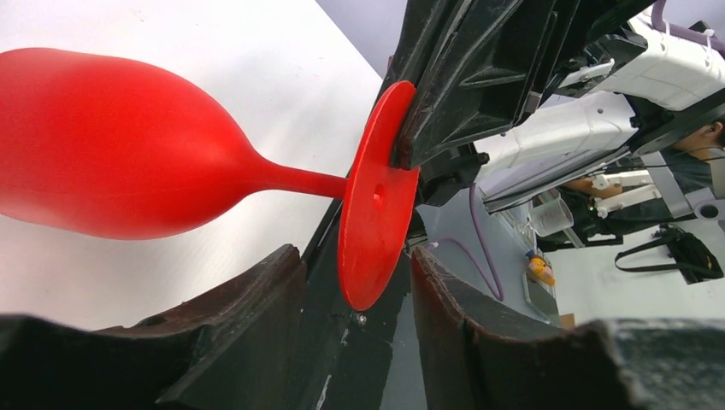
Input: is the spot at pixel 593,106 closer than 20 centimeters to the camera
Reply YES or NO.
Output: NO
Input: Measure the straight-line distance from the spot at pixel 245,169 to the spot at pixel 631,311.
Output: The actual distance between the spot at pixel 245,169 and the spot at pixel 631,311 is close to 274.4 centimeters.
Input: Could you estimate how far the spot at pixel 688,44 is from the camera?
Output: The picture puts the spot at pixel 688,44 at a depth of 32.3 centimeters.
